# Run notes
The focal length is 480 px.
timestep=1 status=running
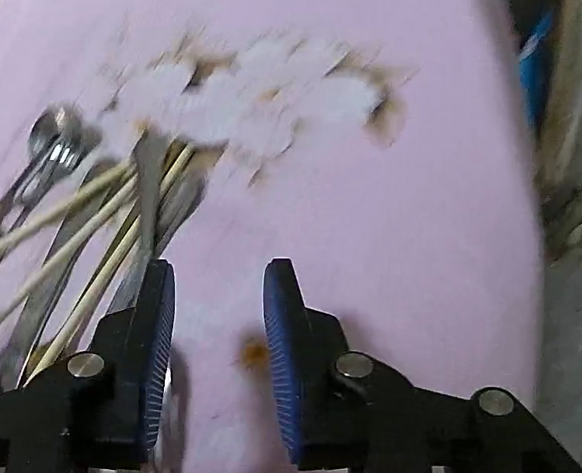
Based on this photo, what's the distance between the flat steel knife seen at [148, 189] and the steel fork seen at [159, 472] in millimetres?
129
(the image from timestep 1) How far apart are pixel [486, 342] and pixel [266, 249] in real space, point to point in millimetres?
88
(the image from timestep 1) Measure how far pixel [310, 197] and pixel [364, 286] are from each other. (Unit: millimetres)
47
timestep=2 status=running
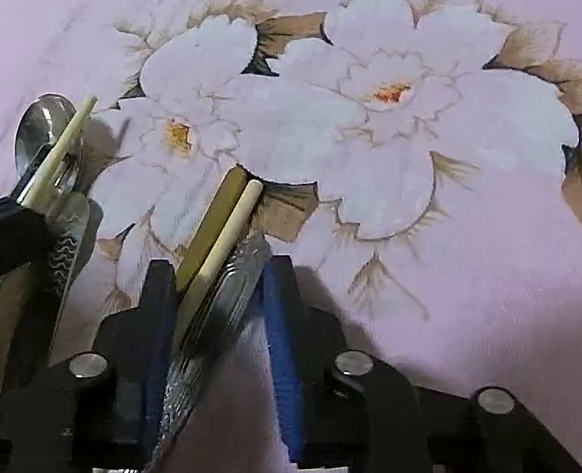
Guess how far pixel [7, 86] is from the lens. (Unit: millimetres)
208
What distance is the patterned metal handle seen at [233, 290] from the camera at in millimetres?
127
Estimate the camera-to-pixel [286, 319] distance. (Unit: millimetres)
99
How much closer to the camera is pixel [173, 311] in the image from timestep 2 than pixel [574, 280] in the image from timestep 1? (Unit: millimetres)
762
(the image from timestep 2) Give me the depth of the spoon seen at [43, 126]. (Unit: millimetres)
157
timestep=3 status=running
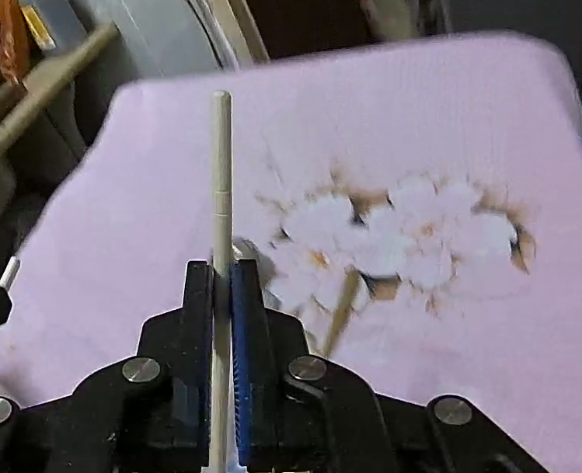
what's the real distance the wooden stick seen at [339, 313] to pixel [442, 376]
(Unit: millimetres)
74
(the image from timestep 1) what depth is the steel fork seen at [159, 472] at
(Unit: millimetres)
141
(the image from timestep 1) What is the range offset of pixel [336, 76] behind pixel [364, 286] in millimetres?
63
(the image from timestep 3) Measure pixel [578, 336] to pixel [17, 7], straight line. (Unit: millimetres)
951
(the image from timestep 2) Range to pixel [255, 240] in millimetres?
133
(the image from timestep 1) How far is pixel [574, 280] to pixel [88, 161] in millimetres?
952
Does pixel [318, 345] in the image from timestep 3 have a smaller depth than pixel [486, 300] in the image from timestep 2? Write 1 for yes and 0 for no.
0
